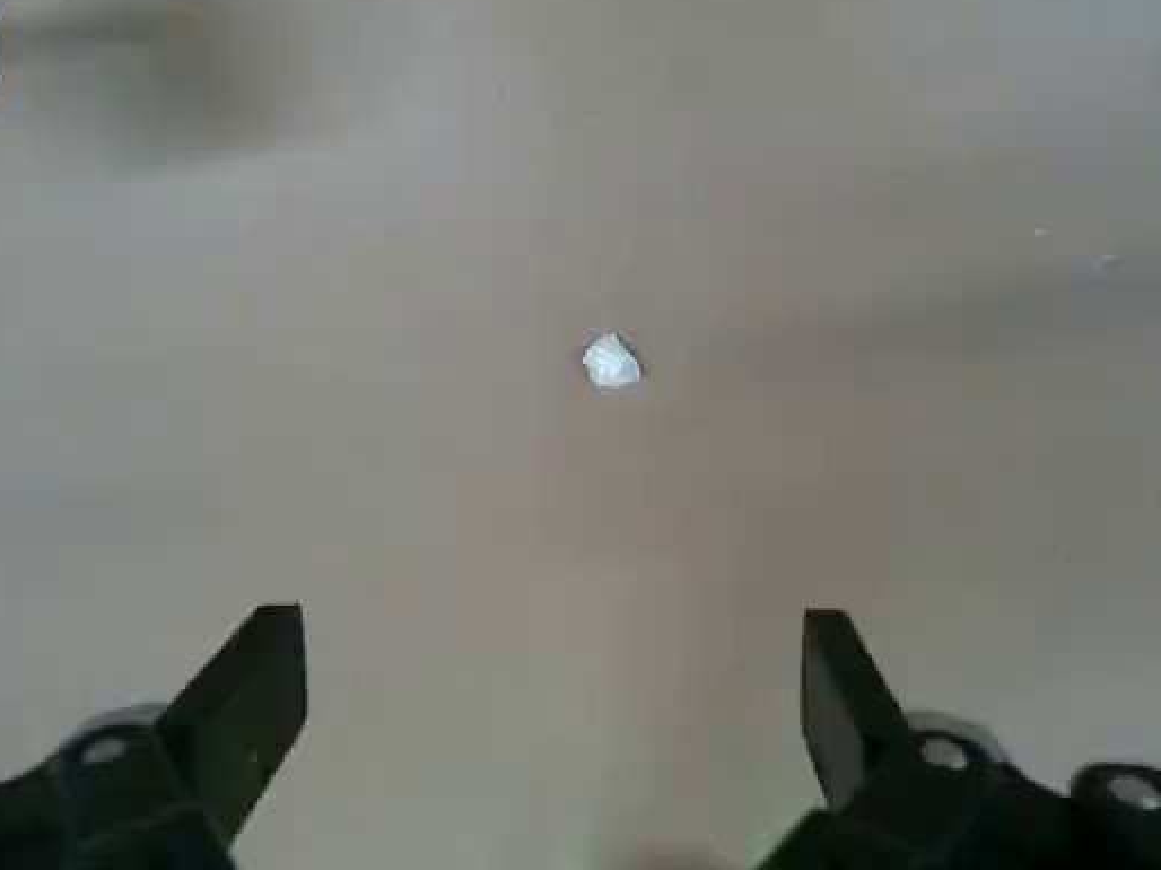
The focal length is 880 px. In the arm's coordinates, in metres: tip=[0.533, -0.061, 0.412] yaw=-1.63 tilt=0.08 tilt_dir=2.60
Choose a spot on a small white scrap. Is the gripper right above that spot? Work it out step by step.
Small white scrap: at (608, 360)
Spot straight below the gripper: (627, 291)
Gap right in the picture ≈ -0.012 m
Gap up in the picture ≈ -0.045 m
Picture right, in the arm's axes = (cos(yaw), sin(yaw)) = (cos(-1.63), sin(-1.63)) = (-0.059, -0.998)
Picture up, in the arm's axes = (-sin(yaw), cos(yaw)) = (0.998, -0.059)
Move = gap right * picture right + gap up * picture up = -0.012 * (-0.059, -0.998) + (-0.045) * (0.998, -0.059) = (-0.044, 0.015) m
New position = tip + move = (0.533, -0.061) + (-0.044, 0.015) = (0.489, -0.046) m
Length of the move = sqrt((-0.044)^2 + 0.015^2) = 0.046 m
Lined up (within 0.02 m)? 0.046 >= 0.02, so no
